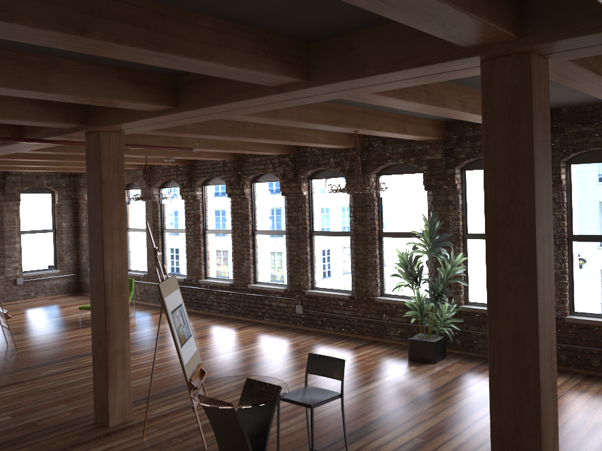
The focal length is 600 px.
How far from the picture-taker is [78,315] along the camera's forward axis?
12760 millimetres

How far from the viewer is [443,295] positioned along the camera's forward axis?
8.22 meters

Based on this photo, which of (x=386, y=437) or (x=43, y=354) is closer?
(x=386, y=437)

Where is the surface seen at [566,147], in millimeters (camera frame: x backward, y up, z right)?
(-7704, 1004, 3391)

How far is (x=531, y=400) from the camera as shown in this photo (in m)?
3.39

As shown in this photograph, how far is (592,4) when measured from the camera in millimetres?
2952

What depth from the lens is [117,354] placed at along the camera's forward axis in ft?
20.8

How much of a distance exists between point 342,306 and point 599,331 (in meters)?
4.00

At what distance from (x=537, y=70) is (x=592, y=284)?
17.5ft

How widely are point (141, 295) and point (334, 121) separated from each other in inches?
348

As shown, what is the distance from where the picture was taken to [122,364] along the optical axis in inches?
252

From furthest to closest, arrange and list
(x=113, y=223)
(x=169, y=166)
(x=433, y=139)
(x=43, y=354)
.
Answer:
(x=169, y=166)
(x=43, y=354)
(x=433, y=139)
(x=113, y=223)

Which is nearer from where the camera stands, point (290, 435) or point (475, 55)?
point (475, 55)

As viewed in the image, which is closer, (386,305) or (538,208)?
(538,208)

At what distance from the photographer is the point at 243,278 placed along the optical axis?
11.8 m

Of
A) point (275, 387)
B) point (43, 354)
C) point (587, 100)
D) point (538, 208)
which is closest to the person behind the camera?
point (538, 208)

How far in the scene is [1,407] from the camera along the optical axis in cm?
702

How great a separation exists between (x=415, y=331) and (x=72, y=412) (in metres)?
5.04

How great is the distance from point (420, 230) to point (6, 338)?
7.45m

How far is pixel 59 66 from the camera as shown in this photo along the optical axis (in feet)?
14.1

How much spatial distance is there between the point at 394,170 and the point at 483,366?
325cm

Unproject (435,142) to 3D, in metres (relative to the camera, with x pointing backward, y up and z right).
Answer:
(-8.71, 1.20, 1.95)

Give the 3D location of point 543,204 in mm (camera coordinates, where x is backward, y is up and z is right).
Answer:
(-3421, 122, 1371)
